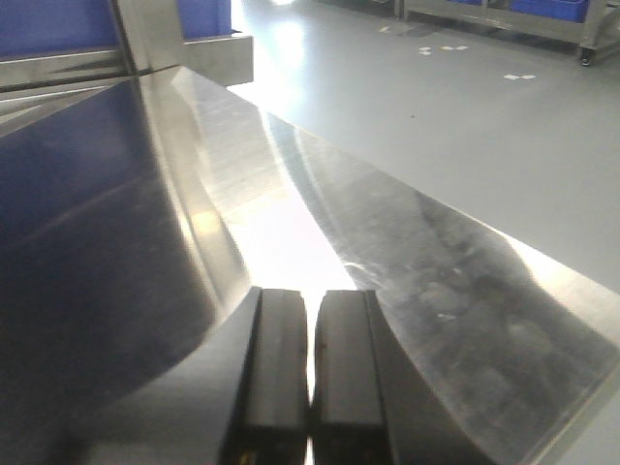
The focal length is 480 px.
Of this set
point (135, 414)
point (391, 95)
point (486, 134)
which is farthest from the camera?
point (391, 95)

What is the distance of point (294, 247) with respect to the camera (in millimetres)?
325

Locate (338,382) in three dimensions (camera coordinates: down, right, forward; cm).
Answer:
(2.8, 0.7, 8.0)

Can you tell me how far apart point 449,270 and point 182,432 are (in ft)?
0.820

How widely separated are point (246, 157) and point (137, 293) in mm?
172

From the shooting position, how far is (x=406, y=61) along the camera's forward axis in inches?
108.89

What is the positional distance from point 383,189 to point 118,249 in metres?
0.199

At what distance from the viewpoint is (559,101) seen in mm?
2170

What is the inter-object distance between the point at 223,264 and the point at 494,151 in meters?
1.764

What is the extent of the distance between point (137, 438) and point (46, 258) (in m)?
0.313

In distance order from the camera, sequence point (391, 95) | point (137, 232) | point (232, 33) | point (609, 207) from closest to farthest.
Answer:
point (137, 232) < point (232, 33) < point (609, 207) < point (391, 95)

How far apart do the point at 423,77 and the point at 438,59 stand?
276 millimetres

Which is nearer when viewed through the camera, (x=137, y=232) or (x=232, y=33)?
(x=137, y=232)

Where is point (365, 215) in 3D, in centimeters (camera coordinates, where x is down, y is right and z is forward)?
(0.3, 4.9, 34.3)

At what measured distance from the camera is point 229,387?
0.244ft

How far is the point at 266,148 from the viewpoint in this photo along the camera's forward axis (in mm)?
439

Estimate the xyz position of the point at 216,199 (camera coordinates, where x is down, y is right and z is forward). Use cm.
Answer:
(-1.0, -6.4, 38.0)

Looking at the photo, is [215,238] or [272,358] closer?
[272,358]

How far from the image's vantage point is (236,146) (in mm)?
445

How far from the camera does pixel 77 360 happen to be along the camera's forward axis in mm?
258

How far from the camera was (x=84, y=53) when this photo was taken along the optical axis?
2.103ft

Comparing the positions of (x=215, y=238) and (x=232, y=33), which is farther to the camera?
(x=232, y=33)

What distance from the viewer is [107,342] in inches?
10.49
